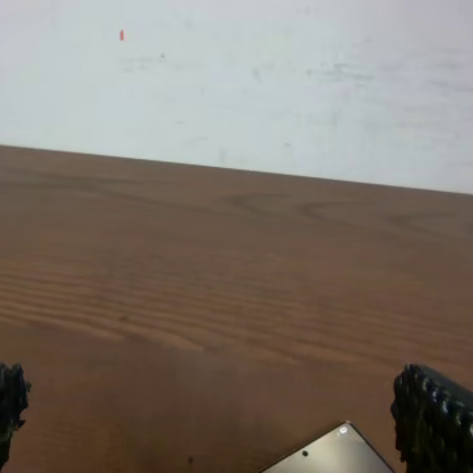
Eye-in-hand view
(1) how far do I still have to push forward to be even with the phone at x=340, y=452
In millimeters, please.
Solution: 99mm ahead.
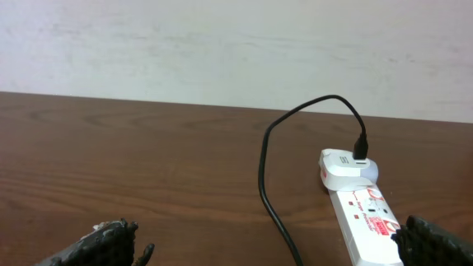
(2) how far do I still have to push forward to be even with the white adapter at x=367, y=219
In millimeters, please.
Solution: 171mm ahead.
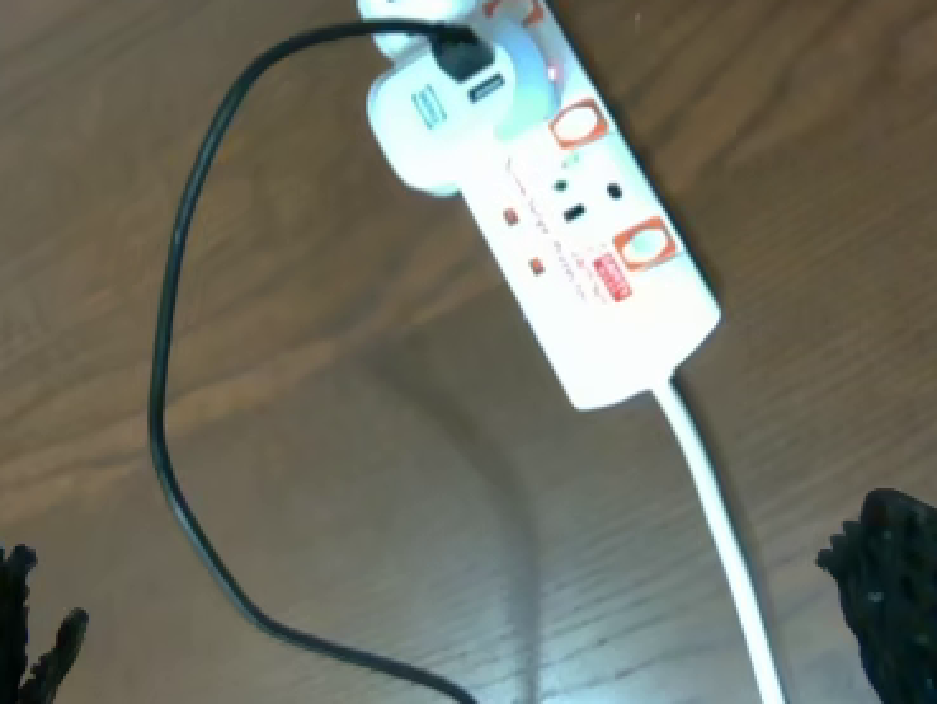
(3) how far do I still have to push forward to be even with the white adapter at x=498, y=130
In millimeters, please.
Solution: 223mm ahead.
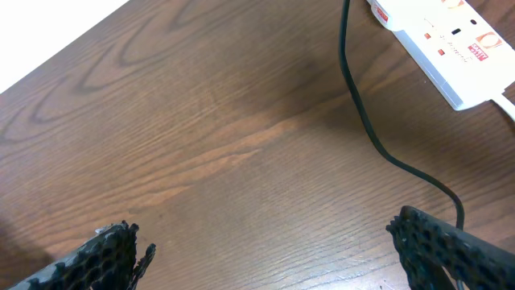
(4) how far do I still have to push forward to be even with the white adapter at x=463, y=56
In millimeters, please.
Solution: 189mm ahead.
